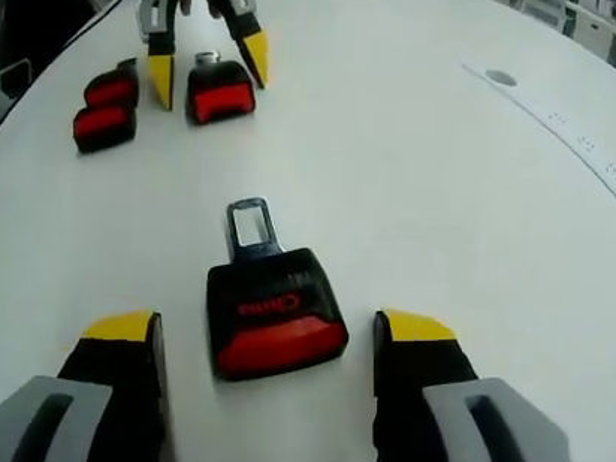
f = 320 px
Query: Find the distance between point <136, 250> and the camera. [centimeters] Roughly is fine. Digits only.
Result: 15
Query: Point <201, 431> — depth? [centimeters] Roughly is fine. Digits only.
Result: 10
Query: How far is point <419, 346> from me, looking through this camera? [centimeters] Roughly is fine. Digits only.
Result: 9
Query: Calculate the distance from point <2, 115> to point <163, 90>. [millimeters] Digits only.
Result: 297
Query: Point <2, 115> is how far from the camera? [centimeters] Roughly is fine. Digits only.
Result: 26
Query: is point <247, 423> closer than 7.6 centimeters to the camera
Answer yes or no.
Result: No
